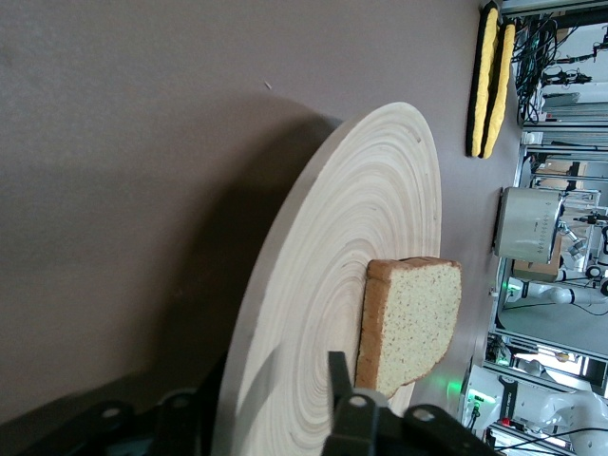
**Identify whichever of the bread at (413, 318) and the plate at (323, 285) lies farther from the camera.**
the bread

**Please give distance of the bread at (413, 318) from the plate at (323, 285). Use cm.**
12 cm

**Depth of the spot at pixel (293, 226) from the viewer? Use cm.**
12 cm

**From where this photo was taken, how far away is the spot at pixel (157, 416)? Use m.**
0.11 m

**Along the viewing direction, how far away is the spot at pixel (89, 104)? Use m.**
0.11 m

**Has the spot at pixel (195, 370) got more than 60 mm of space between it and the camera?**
yes

